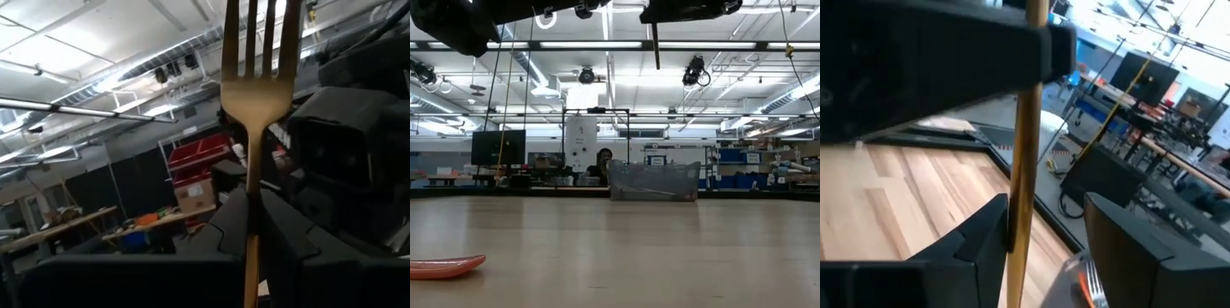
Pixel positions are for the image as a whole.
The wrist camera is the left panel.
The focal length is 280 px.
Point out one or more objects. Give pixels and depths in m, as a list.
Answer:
- gold fork (250, 102): 0.101 m

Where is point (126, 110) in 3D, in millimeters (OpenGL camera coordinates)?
(-1383, 763, -5056)

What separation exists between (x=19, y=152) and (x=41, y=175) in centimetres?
52.2

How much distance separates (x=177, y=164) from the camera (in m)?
4.176

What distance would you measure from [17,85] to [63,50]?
3.041 ft

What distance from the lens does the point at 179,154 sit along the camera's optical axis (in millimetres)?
4411

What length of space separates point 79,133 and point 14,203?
1.494m

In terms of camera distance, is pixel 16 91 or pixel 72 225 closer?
pixel 72 225

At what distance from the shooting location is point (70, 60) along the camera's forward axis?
12.867 feet

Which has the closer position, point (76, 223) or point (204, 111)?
point (76, 223)

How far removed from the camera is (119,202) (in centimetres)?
481.3

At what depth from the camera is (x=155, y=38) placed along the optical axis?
4.004 meters

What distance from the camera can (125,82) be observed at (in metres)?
4.697

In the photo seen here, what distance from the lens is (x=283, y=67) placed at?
9.8cm

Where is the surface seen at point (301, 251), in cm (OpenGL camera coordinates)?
(2.2, -2.2, -6.0)

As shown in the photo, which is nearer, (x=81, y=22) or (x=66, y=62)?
(x=81, y=22)

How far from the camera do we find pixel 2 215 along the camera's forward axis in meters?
4.541

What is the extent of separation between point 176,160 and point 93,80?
167.6 centimetres
